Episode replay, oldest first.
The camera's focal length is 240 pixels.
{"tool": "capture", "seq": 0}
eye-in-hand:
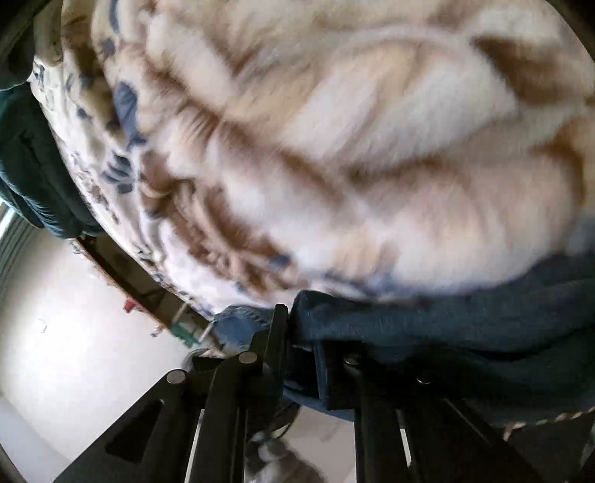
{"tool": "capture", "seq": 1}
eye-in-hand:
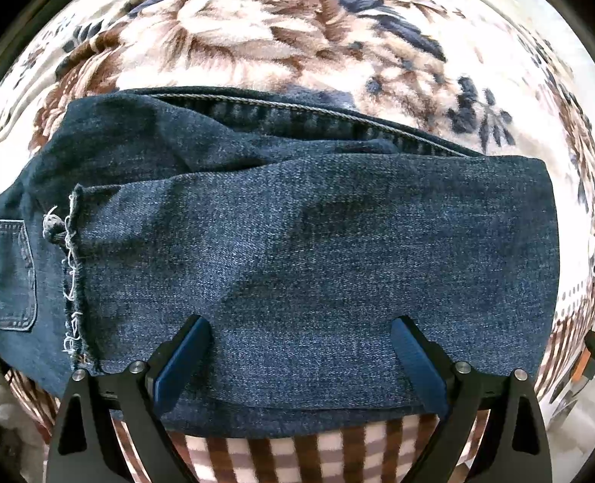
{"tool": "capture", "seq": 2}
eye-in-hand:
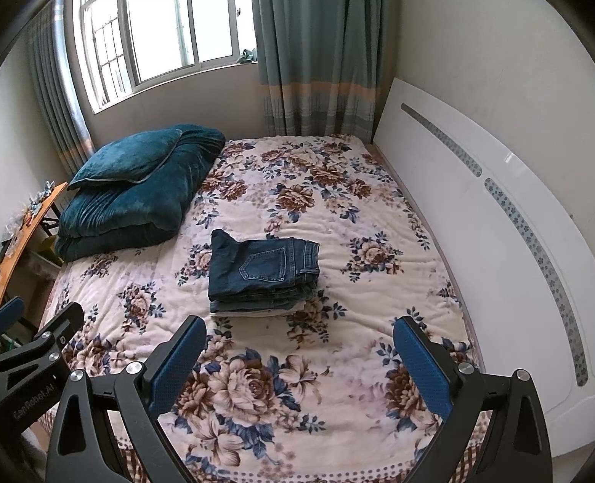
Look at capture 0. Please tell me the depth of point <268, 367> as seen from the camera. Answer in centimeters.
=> 7
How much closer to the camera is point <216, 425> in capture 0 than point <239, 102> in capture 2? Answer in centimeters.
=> 122
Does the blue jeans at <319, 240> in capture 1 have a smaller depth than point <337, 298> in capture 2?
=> yep
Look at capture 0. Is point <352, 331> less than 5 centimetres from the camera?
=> nope
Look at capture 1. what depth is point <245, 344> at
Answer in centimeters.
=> 10
